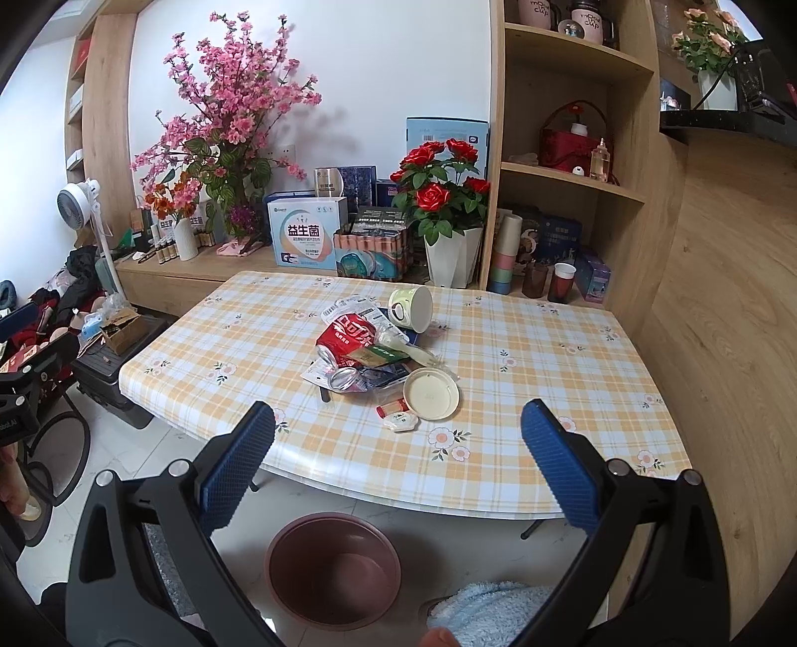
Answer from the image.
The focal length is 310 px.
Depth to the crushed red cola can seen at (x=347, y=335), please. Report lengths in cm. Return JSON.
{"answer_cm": 54.0}
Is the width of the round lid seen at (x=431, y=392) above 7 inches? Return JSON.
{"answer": false}
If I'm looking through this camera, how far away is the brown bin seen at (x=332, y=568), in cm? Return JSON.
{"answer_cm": 58.4}
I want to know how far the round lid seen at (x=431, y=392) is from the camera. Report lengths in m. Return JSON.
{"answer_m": 0.497}
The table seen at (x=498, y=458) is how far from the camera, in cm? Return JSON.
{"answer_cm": 39.7}
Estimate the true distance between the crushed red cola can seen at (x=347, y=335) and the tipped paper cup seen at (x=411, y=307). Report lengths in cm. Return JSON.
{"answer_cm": 12.3}
